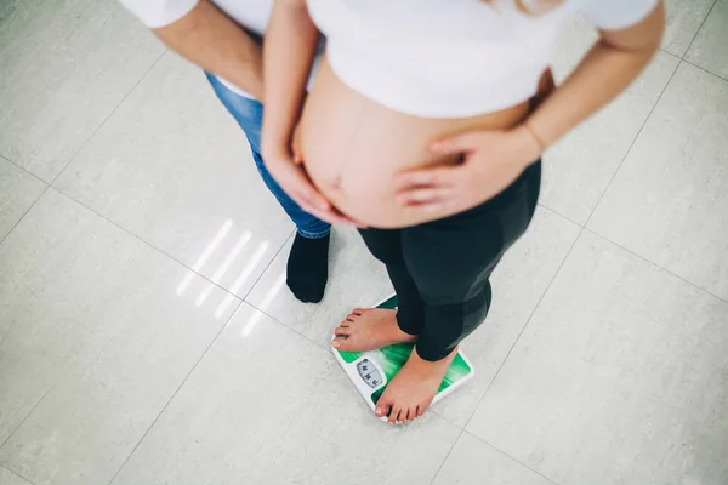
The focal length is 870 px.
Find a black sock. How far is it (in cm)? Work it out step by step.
Position in the image: (308, 268)
Edges: (306, 302), (311, 239)
Size in the image = √((311 − 306)² + (302 − 239)²) = 63 px
Actual size ≈ 16.0 cm
Distance from the camera = focal length × actual size ÷ size in the image = 870 × 16.0 ÷ 63 = 221.0 cm
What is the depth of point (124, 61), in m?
2.504
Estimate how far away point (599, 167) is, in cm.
233.3
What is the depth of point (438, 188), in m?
1.362
